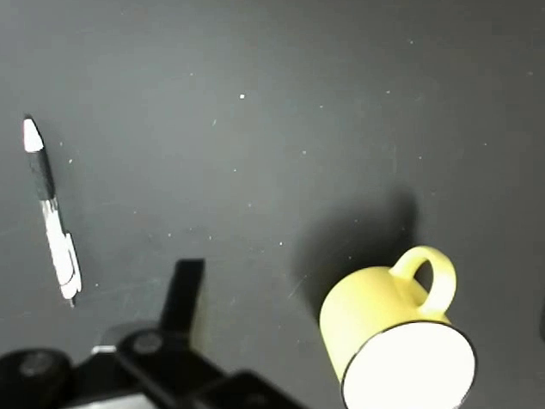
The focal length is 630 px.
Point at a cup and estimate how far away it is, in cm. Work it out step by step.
Position in the image: (365, 305)
Opposite edges: (329, 357), (454, 327)
Size in pixels = √((454 - 329)² + (357 - 327)²) = 129 px
Actual size ≈ 8.9 cm
Depth = focal length · actual size / size in pixels = 630 · 8.9 / 129 = 43.5 cm
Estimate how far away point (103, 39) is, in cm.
38.9
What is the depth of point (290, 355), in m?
0.511
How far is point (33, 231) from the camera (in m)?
0.433
